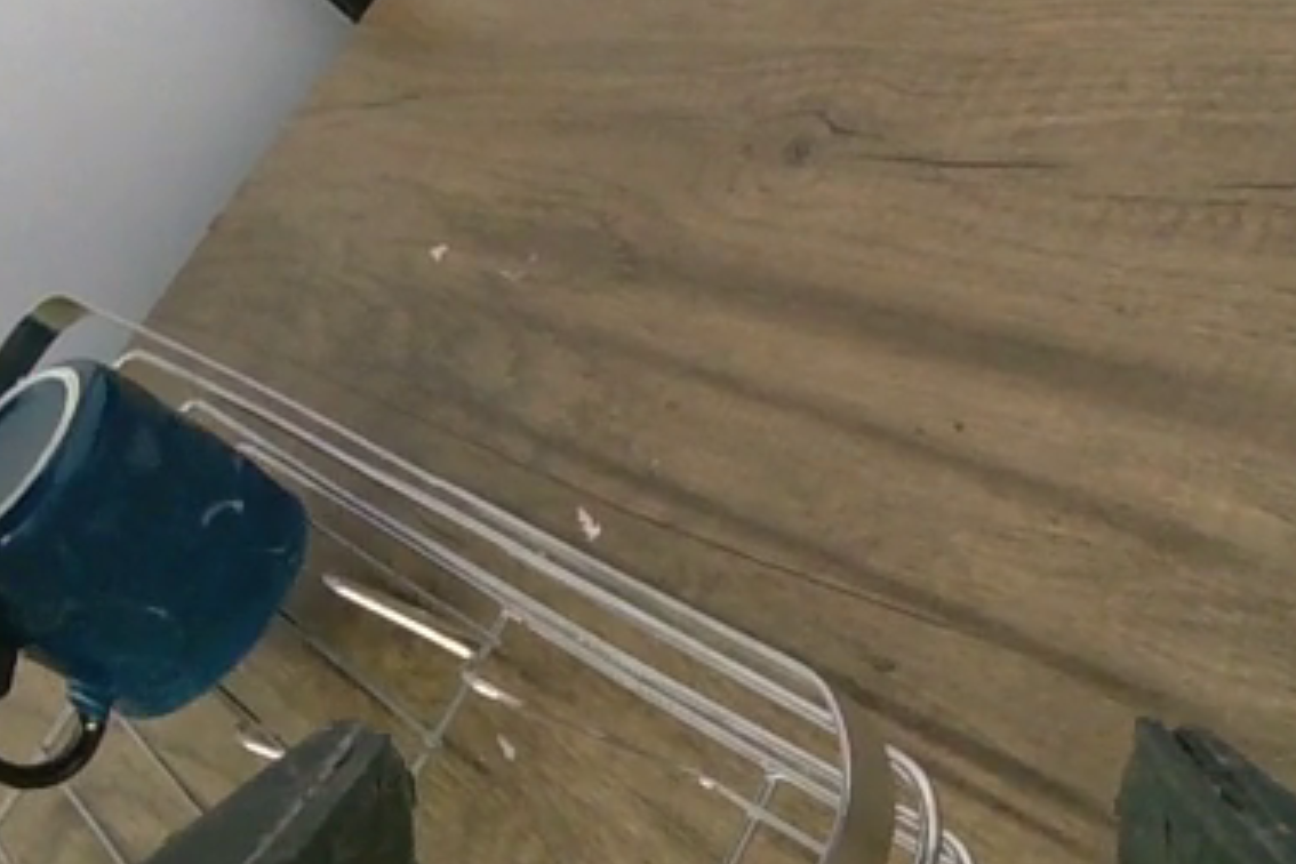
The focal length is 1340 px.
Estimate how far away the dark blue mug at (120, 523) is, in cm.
37.1
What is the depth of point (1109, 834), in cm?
27.7
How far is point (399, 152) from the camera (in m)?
0.627
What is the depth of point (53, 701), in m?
0.538
